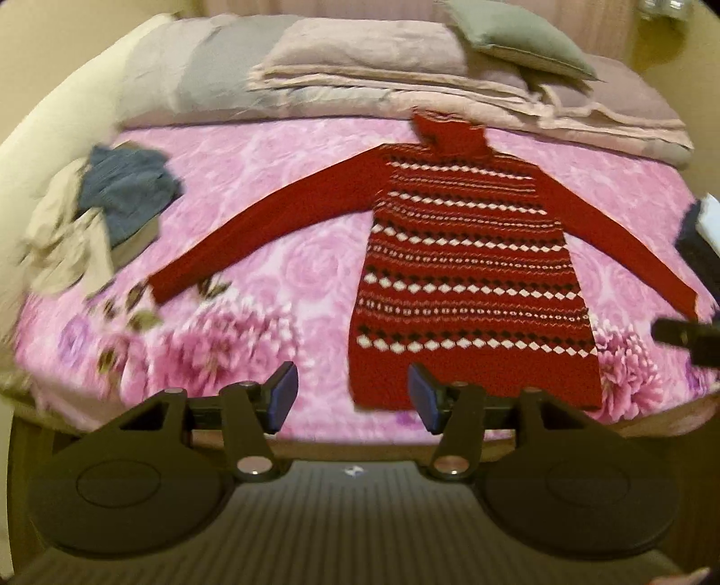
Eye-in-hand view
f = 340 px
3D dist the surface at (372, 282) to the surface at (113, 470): 48.4 cm
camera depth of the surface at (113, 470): 5.0 cm
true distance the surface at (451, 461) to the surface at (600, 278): 66.7 cm
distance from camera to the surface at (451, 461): 6.2 cm
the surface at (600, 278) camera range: 53.3 cm
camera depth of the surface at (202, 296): 53.2 cm
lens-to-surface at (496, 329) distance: 48.3 cm
